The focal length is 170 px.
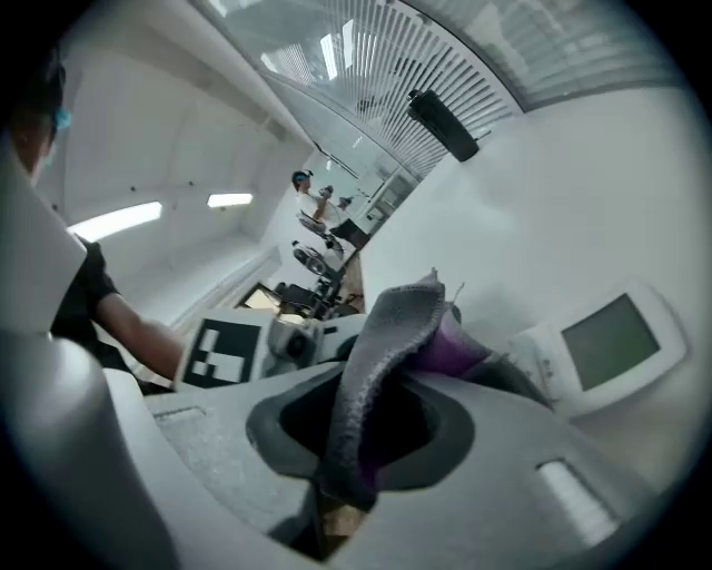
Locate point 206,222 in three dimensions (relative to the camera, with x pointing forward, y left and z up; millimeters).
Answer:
(2707, 3224, 1233)

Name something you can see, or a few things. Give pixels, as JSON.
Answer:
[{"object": "grey cloth", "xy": [383, 333]}]

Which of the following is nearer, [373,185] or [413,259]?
[413,259]

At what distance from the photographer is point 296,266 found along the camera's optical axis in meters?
4.432

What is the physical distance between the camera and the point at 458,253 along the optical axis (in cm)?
20.0

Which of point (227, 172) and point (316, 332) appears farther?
point (227, 172)

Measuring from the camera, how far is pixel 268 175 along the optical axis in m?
3.528

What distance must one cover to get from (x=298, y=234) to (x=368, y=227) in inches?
73.20

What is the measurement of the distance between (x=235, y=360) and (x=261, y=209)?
499.3 centimetres

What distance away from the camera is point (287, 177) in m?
3.596

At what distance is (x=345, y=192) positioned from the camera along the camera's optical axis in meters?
3.564

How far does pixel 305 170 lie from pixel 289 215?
2.318 meters

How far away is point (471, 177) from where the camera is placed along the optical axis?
26.8 cm

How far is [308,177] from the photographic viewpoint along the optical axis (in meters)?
1.928

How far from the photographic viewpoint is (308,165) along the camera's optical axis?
11.335 ft

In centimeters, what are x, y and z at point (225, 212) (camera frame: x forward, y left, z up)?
(313.6, 311.9, 159.3)

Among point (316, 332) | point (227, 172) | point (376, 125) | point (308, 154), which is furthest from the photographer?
point (308, 154)

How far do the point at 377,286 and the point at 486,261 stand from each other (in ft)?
0.706
